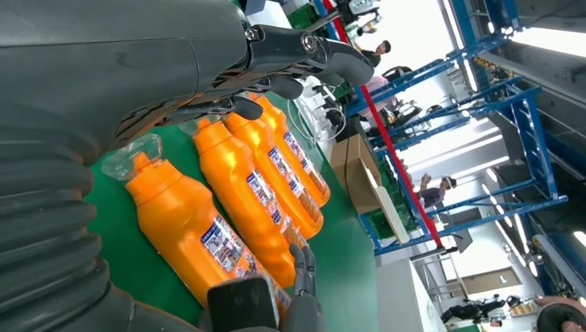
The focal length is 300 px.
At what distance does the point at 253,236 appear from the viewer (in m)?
0.407

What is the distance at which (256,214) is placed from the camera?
0.406 meters

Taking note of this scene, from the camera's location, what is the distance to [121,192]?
30.6 centimetres

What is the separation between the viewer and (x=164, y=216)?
28.6cm

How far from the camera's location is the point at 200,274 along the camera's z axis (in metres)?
0.300

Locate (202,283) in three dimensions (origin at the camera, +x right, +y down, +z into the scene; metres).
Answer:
(-0.095, 0.117, 0.301)

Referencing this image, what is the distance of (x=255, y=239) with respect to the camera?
0.407m

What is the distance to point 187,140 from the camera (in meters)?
0.429

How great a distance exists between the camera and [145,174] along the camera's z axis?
0.288 metres

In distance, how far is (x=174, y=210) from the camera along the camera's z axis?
289 millimetres

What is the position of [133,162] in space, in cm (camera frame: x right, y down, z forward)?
(-15.7, -0.6, 28.7)

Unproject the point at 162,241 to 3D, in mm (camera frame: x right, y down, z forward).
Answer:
(-131, 71, 292)

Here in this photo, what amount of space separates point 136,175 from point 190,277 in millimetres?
115
